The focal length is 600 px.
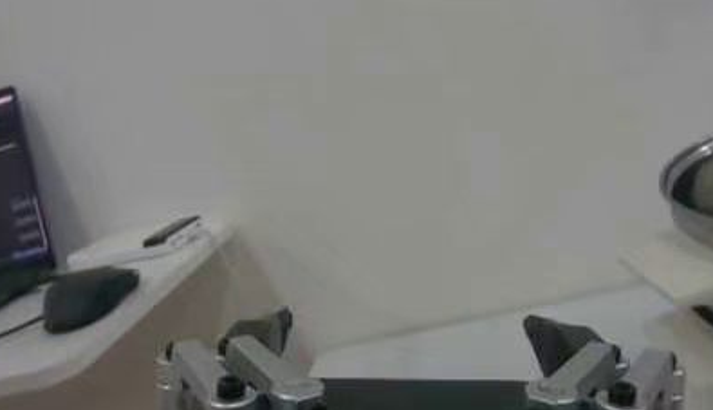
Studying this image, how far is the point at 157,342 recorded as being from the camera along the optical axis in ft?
2.856

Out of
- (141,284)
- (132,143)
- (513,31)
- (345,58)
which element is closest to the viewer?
(141,284)

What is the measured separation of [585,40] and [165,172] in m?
0.555

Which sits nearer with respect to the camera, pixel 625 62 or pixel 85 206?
pixel 625 62

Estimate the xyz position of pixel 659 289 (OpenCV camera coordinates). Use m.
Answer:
(0.173, 0.048, 0.332)

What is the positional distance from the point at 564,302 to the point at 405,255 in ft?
0.676

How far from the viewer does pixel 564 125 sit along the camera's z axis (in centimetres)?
68.7

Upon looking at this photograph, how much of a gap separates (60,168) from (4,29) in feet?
0.642

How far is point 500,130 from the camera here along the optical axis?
703mm

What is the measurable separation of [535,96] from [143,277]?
485 mm

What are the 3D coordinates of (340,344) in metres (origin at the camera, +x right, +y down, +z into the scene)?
(-0.021, 0.187, 0.816)

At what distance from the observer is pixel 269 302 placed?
2.692 feet

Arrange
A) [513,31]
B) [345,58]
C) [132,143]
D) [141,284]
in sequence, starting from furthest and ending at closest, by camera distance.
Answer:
[132,143] > [345,58] > [513,31] > [141,284]

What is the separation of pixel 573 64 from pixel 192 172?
0.498 meters

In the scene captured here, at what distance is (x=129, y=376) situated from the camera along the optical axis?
895mm

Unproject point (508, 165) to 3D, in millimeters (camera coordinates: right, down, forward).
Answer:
(185, -48, 712)

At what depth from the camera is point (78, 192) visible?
32.86 inches

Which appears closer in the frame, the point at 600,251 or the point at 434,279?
the point at 600,251

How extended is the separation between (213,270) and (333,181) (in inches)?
8.34

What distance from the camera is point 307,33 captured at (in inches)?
28.36

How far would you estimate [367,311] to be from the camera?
0.796 m

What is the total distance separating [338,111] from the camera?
0.737 m

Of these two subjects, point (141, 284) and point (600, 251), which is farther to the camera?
point (600, 251)
